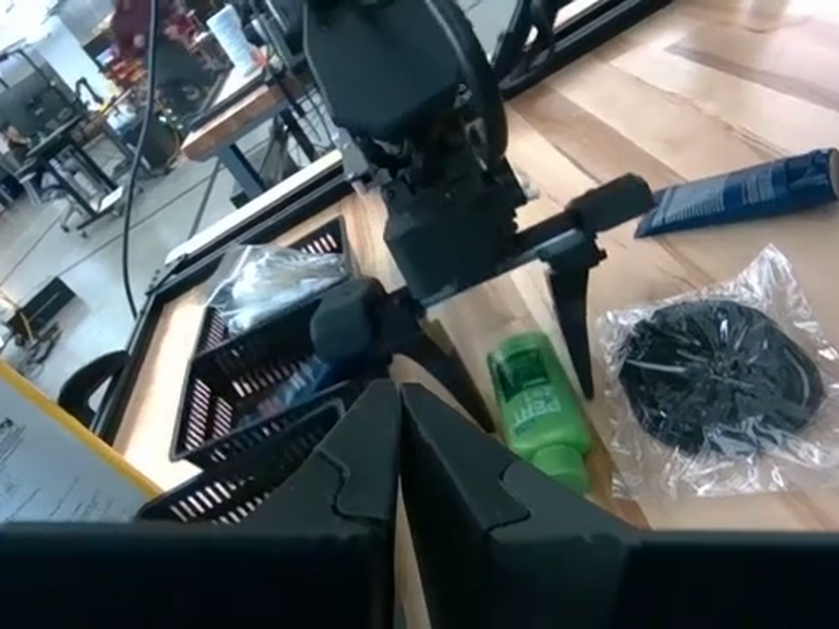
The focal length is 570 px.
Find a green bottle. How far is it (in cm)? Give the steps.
Location: (547, 439)
Edge pixels: (504, 430), (578, 404)
Span in the image = √((578 - 504)² + (430 - 404)²) = 78 px
Physical span ≈ 4.0 cm
Distance from the camera = focal length × physical span / span in the image = 570 × 4.0 / 78 = 29.2 cm
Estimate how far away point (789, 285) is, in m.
0.282
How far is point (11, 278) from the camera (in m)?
4.640
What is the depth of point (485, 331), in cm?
38.8
